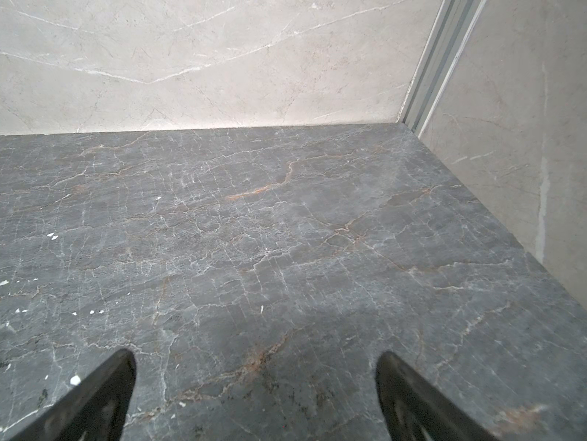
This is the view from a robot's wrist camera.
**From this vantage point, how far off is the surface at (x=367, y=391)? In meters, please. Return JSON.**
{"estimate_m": 0.170}

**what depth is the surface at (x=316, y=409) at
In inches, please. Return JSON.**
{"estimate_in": 6.3}

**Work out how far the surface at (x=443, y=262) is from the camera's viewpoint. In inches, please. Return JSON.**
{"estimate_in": 9.9}

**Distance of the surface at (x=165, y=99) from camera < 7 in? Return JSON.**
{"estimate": false}

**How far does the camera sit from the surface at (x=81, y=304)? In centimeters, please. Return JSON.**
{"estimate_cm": 17.8}

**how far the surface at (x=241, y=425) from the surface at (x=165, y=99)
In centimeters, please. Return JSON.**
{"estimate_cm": 41.7}

